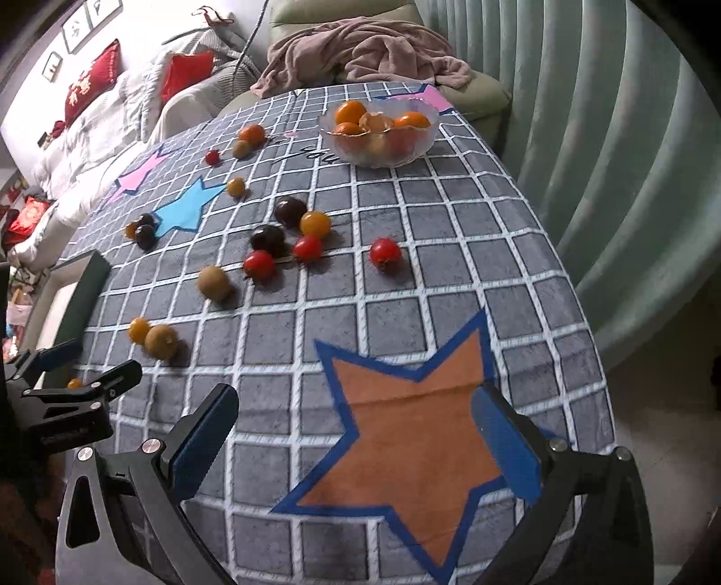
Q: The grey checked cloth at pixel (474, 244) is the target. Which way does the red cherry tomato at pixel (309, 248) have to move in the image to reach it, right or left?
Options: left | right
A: right
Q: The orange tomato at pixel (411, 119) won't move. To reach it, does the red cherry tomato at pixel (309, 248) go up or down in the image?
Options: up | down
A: up
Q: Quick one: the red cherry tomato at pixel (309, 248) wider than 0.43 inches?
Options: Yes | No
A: Yes
